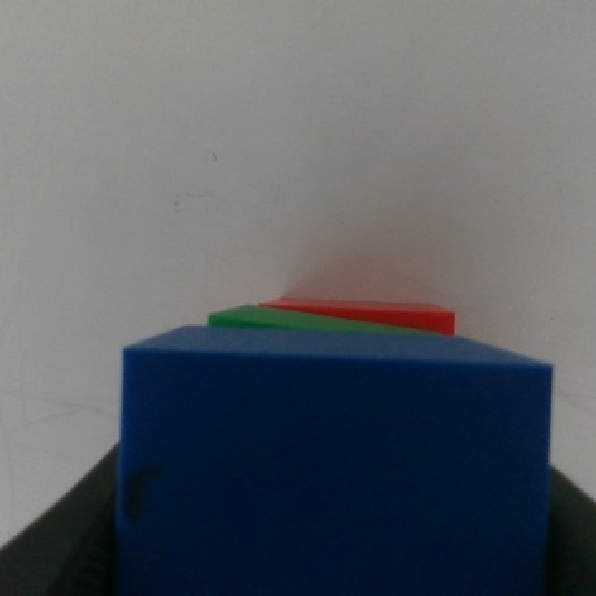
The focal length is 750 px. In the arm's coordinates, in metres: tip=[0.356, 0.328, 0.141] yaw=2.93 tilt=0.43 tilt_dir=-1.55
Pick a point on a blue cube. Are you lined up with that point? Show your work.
Blue cube: at (336, 456)
Where the gripper would land: (311, 503)
Offset right in the image ≈ 0.005 m
Offset up in the image ≈ 0.011 m
Image right, in the arm's axes = (cos(yaw), sin(yaw)) = (cos(2.93), sin(2.93)) = (-0.978, 0.210)
Image up, in the arm's axes = (-sin(yaw), cos(yaw)) = (-0.210, -0.978)
Move = offset right × image right + offset up × image up = 0.005 × (-0.978, 0.210) + 0.011 × (-0.210, -0.978) = (-0.007, -0.010) m
Target = tip + move = (0.356, 0.328) + (-0.007, -0.010) = (0.349, 0.318) m
Distance to move = √((-0.007)² + (-0.010)²) = 0.012 m
Lined up (within 0.02 m)? 0.012 < 0.02, so yes
